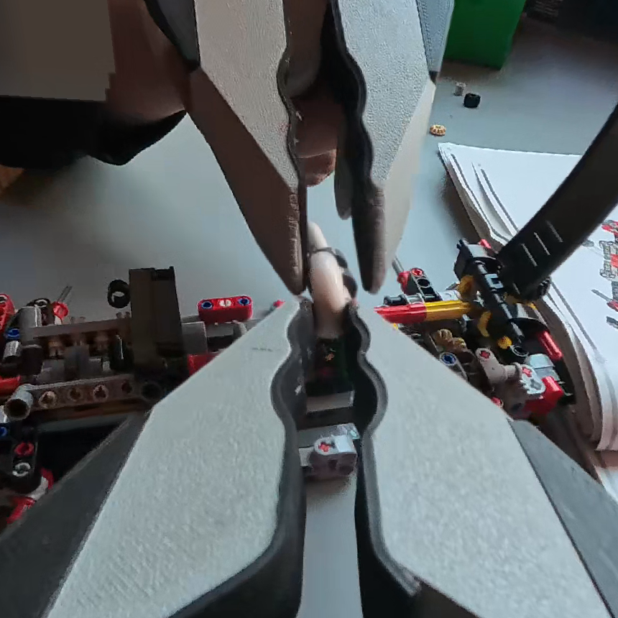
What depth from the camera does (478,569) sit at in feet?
0.222

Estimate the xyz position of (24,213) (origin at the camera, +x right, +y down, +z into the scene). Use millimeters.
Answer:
(-157, -51, 333)

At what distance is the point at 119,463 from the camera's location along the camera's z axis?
0.085 meters

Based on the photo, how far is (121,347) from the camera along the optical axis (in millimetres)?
185

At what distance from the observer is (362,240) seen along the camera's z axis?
153 mm

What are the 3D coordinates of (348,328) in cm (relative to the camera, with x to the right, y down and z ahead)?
(0.9, 0.5, 12.7)

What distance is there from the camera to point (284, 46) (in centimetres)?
16.5

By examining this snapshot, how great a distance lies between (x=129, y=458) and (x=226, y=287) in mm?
211

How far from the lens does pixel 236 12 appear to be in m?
0.167

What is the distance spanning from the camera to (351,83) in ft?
0.556

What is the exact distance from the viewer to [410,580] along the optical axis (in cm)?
6.6

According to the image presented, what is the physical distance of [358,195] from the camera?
154 mm

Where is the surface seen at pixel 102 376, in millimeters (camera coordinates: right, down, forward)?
(-71, 24, 203)
